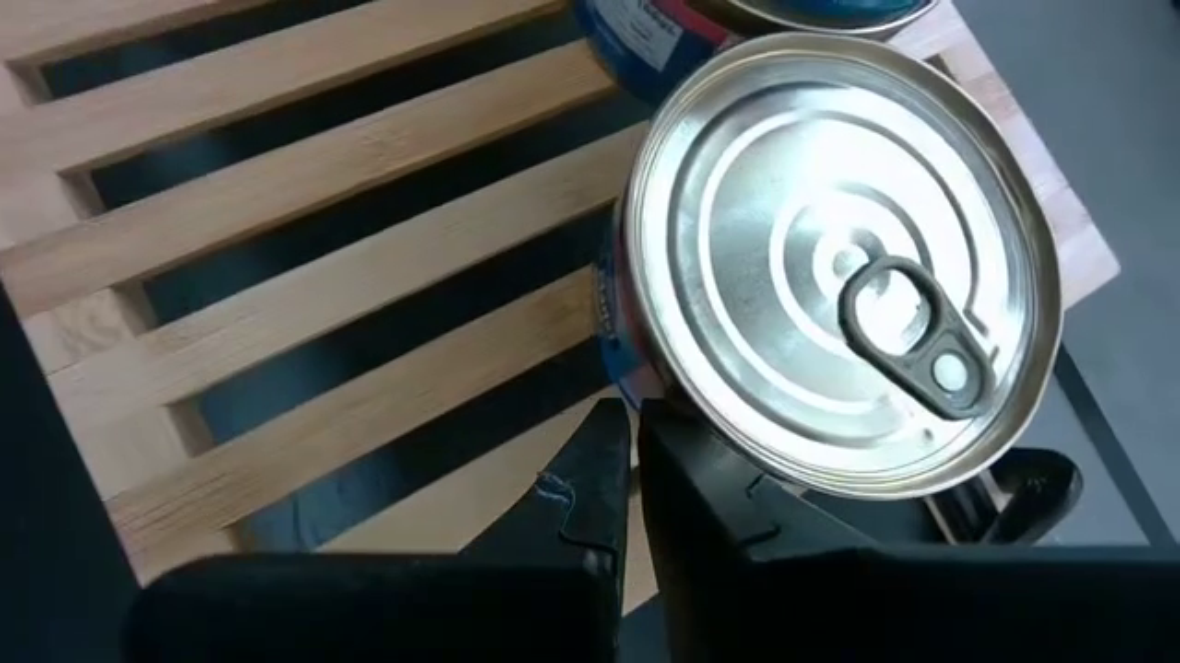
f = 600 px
Q1. narrower than 20 centimetres, the silver-lidded tin at (841, 288)? Reply YES or NO.
A1. YES

